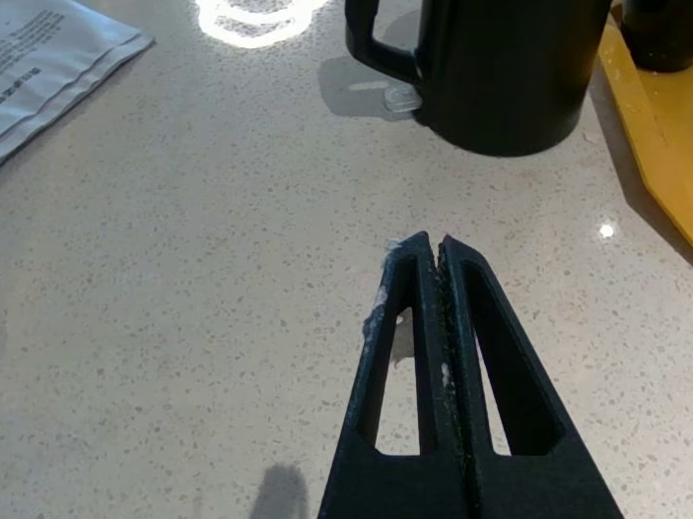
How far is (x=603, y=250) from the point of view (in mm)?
440

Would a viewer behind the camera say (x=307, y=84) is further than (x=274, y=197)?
Yes

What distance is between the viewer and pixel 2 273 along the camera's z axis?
1.473ft

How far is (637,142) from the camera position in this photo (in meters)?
0.462

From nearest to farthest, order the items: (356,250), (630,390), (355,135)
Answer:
(630,390) → (356,250) → (355,135)

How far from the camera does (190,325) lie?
1.372 ft

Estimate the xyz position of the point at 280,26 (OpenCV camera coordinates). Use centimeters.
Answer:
(-6.1, -21.6, 60.1)

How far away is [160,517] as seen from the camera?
0.350 meters

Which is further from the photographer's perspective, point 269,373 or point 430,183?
point 430,183

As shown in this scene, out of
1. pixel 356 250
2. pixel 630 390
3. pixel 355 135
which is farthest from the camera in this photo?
pixel 355 135

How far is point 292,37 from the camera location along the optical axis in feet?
1.932

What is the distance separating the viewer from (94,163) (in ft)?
1.655

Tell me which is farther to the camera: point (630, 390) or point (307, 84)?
point (307, 84)

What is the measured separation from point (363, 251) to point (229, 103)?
0.189 metres

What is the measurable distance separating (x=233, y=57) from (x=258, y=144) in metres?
0.113

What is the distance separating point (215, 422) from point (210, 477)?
32 millimetres

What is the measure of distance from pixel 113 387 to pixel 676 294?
0.370 m

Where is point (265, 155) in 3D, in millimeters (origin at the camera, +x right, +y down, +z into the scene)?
(-63, -81, 504)

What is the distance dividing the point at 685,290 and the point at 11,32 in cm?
60.2

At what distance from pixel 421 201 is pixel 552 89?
122 mm

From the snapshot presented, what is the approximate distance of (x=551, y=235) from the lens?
450 millimetres

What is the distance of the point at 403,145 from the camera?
0.507 metres

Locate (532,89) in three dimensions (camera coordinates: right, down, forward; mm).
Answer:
(131, -120, 447)
